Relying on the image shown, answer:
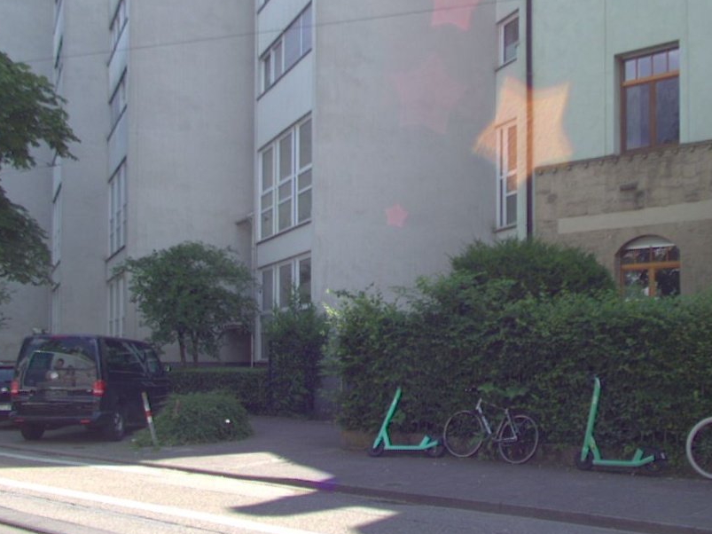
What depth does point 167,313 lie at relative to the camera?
80.8 ft

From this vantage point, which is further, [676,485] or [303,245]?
[303,245]

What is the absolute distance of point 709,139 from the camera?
16525mm

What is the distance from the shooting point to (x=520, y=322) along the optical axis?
11948mm

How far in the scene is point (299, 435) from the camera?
17.2 metres

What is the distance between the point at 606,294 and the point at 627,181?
617 cm

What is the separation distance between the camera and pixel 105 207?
33.7 m

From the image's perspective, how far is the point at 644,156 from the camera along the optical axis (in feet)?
56.9

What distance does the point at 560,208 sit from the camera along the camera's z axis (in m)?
18.5

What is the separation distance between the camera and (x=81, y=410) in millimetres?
15619

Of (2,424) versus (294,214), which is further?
(294,214)

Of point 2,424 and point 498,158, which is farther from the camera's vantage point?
point 498,158

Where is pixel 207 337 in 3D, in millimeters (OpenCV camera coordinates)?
(-4324, 2010, 25490)

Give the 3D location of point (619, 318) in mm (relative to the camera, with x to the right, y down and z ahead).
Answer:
(3367, 651, 11323)

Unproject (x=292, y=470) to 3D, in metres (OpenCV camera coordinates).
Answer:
(-0.85, 2.66, 11.71)

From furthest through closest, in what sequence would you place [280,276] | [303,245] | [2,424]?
[280,276] → [303,245] → [2,424]

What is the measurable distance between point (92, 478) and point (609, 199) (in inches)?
447

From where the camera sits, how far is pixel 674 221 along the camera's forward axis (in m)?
16.9

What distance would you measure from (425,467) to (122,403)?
7.58m

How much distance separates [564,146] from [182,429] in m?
9.52

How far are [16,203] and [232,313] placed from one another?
53.6 feet

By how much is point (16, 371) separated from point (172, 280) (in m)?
16.3

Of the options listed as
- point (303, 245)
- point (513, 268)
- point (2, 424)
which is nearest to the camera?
point (2, 424)
